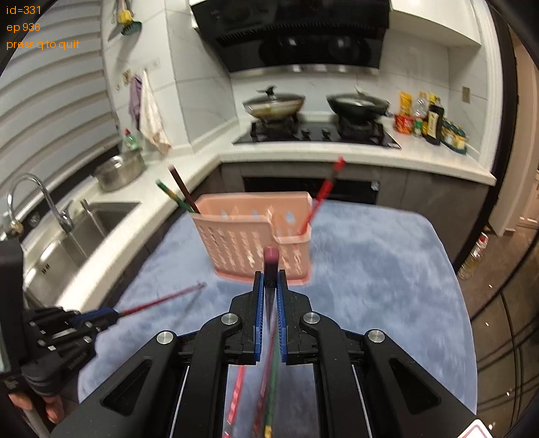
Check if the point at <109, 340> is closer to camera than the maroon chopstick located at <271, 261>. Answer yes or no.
No.
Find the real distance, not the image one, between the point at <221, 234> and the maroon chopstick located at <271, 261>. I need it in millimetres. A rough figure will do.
In the real scene, the point at <221, 234> and the maroon chopstick located at <271, 261> are separated by 217 millimeters, point to point.
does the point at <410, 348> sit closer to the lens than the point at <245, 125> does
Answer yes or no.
Yes.
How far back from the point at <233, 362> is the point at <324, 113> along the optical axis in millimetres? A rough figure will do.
Compared with the point at <233, 362>, the point at <324, 113> is farther from the lens by 1052 millimeters.
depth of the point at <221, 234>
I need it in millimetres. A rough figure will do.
The z-distance from the camera to the point at <221, 234> is 315 millimeters.
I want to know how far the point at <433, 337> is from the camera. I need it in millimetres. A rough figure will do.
In camera coordinates, the point at <433, 337> has a depth of 216 millimeters.
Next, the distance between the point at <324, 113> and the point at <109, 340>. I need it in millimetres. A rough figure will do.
As the crow flies, the point at <324, 113> to the point at <109, 340> is 1403 millimeters.
